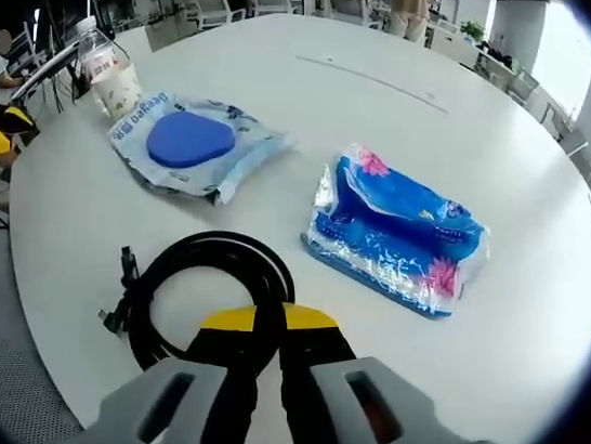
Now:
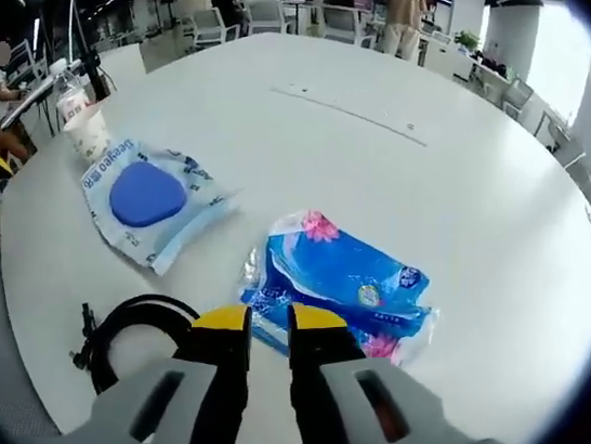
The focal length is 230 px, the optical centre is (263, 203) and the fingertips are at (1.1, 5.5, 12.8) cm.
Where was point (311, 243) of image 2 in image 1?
[368, 176]
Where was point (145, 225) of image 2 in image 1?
[192, 165]
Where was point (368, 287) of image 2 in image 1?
[425, 212]
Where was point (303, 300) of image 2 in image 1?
[374, 221]
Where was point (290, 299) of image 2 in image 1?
[361, 222]
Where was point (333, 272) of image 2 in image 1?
[395, 197]
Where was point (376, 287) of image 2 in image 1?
[431, 213]
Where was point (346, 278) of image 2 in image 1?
[406, 204]
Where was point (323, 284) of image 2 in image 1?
[391, 204]
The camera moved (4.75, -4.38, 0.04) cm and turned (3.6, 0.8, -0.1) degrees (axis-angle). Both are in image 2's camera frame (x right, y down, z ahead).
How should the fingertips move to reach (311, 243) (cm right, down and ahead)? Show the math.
Same point in image 1: (368, 176)
Lens distortion: too large to triangulate
Estimated depth ≈ 18.2 cm
Right of the camera = (x - centre x) × depth / focal length = (311 - 263) × 18.2 / 230 = 3.8 cm
Down from the camera = (y - centre y) × depth / focal length = (243 - 203) × 18.2 / 230 = 3.2 cm
Offset = (right, down, depth) - fingertips = (3.8, 3.2, 18.2) - (1.1, 5.5, 12.8) = (2.7, -2.3, 5.4) cm
Between the fingers? no
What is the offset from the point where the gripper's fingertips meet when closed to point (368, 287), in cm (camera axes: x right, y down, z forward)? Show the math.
Same point in image 1: (425, 212)
Lens distortion: too large to triangulate
Estimated depth ≈ 14.6 cm
Right of the camera ≈ 7.6 cm
Down from the camera ≈ 6.1 cm
Offset = (right, down, depth) - fingertips = (7.6, 6.1, 14.6) - (1.1, 5.5, 12.8) = (6.5, 0.6, 1.8) cm
Between the fingers? no
